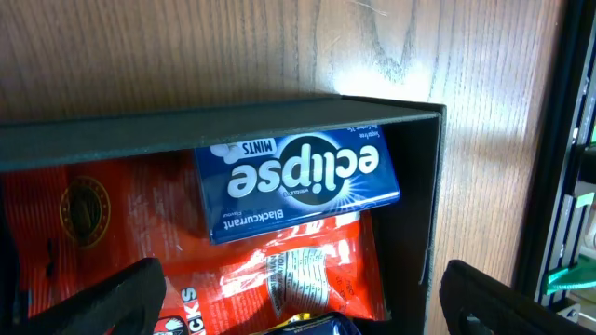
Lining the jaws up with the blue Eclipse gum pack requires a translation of 1 cm left and 2 cm up.
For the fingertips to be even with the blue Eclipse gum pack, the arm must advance 3 cm.
